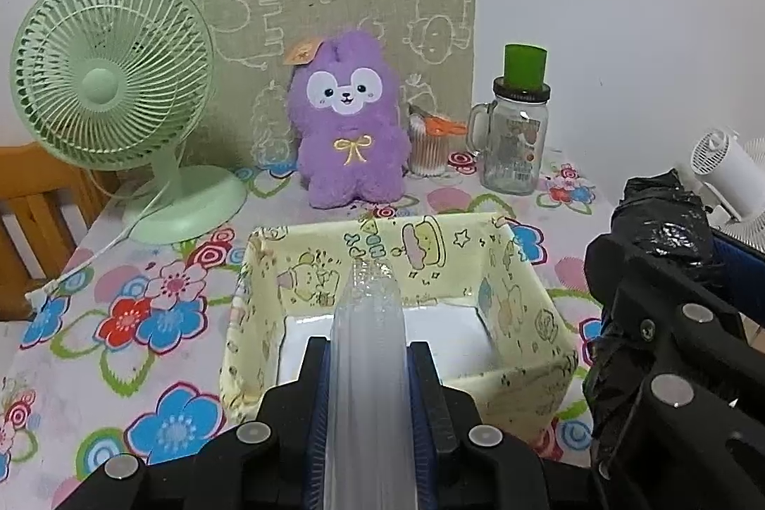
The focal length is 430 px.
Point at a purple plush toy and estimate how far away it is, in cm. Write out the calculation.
Position in the image: (344, 95)
Endpoints: (297, 128), (397, 112)
Apparent size = sqrt((397 - 297)^2 + (128 - 112)^2) = 101 px
Actual size: about 12.4 cm
Depth = focal length * actual size / apparent size = 430 * 12.4 / 101 = 52.8 cm
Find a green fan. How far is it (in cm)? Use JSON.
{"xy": [113, 53], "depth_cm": 31.6}
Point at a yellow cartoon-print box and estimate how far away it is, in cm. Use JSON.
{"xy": [446, 257], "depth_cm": 34.3}
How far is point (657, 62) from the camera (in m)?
0.574
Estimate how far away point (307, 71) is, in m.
0.507
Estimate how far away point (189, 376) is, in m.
0.330
